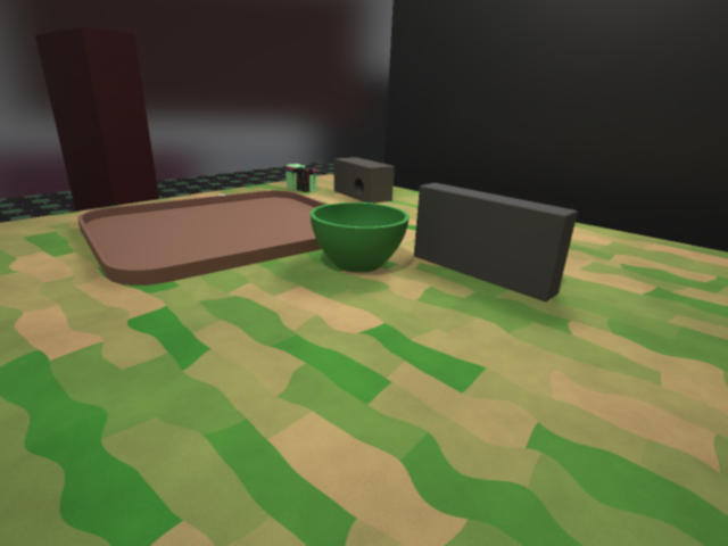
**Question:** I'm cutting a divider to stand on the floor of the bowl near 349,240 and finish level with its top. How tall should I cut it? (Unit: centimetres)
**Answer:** 4.2 cm.

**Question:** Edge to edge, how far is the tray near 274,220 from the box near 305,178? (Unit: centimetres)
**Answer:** 5.1 cm.

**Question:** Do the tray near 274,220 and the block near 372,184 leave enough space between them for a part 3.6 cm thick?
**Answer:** Yes.

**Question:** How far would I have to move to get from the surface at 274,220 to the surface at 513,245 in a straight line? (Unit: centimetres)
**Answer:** 27.4 cm.

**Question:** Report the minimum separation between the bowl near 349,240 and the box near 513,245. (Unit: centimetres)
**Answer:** 1.5 cm.

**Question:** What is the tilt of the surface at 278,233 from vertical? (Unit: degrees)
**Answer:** 90°.

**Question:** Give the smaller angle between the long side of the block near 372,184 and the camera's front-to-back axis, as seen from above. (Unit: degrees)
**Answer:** 36°.

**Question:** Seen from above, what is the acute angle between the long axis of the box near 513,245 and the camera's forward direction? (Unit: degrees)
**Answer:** 46°.

